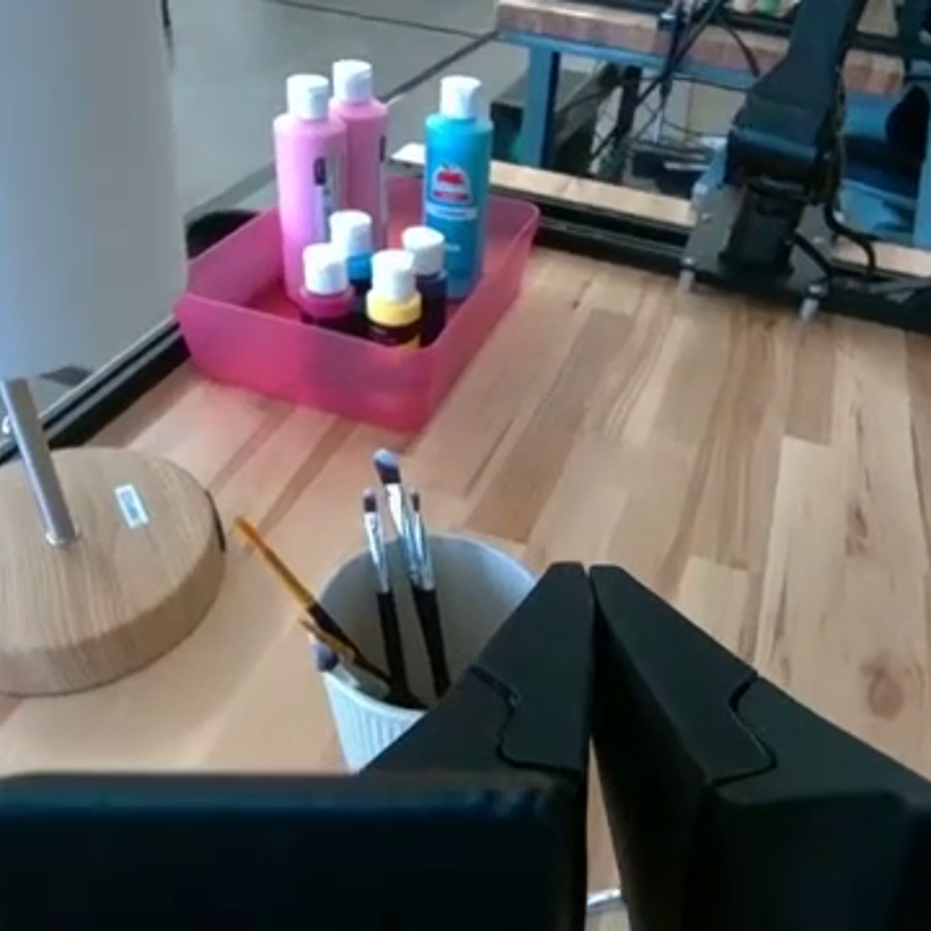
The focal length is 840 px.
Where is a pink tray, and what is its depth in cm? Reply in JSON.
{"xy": [259, 350], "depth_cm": 53.5}
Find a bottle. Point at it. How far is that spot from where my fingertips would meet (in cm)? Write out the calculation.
Where the fingertips would meet: at (587, 619), depth ≈ 11.0 cm
Bottle: at (456, 130), depth ≈ 60.0 cm
Forward = object depth - fingertip depth = 60.0 - 11.0 = 49.0 cm
Right of the fingertips ≈ -4.8 cm
Down from the fingertips ≈ -26.5 cm
Total distance = √(forward² + right² + down²) = √(49.0² + (-4.8)² + (-26.5)²) = 55.9 cm
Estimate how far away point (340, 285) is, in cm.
52.1
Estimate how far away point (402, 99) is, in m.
3.71
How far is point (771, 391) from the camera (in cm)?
62.1
